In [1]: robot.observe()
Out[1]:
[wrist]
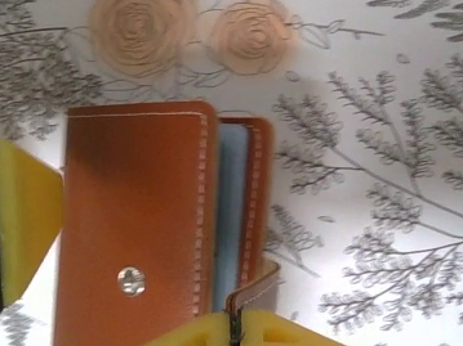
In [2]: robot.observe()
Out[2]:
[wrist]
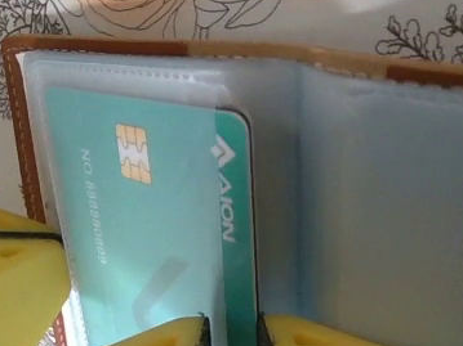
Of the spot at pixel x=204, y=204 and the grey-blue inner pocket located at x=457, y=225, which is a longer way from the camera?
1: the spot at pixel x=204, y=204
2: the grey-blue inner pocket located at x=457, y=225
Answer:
1
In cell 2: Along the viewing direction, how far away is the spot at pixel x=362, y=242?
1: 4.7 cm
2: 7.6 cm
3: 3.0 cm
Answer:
2
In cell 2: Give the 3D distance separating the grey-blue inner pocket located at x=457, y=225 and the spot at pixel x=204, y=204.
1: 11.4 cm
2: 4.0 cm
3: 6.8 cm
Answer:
2
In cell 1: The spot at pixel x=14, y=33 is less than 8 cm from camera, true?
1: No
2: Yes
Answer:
1
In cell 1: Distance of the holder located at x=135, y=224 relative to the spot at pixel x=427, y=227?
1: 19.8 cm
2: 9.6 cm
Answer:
2
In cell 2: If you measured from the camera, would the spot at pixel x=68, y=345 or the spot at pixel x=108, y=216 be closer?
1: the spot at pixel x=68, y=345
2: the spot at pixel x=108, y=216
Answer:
2
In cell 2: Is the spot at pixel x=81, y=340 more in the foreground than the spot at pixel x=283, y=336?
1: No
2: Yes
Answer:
1
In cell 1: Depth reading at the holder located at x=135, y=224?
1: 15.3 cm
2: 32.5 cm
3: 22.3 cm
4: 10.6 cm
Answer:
1
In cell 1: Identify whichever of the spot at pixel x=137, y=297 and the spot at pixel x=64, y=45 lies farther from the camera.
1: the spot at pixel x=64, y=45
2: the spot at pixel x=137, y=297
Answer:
1
